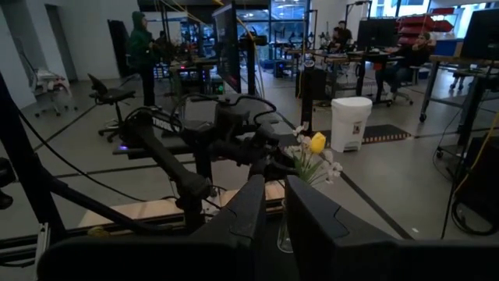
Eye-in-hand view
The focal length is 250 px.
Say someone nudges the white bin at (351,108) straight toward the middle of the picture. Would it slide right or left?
left

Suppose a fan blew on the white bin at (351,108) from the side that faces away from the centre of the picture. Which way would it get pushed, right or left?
left

